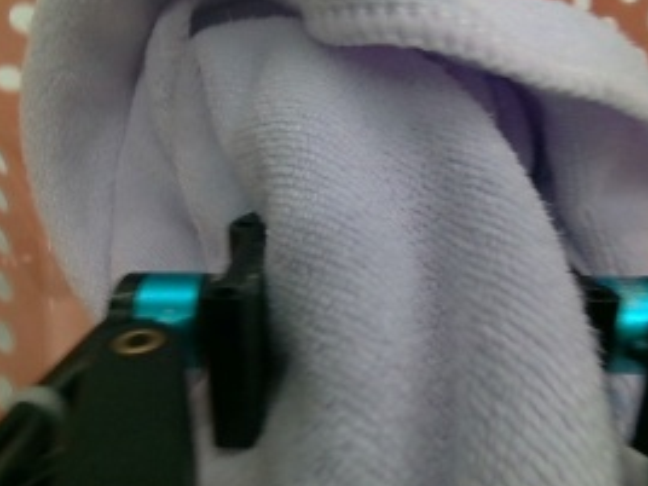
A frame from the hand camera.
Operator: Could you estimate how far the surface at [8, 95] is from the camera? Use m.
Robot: It's roughly 0.165m from the lens.
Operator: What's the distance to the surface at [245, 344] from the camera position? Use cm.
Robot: 7.4cm, roughly.
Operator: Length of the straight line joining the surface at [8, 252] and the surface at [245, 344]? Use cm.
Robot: I get 12.1cm.
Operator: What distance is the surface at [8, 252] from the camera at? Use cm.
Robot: I'd say 16.0cm.
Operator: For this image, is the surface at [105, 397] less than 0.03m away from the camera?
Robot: No
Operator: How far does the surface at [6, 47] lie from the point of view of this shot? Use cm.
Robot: I'd say 15.3cm.
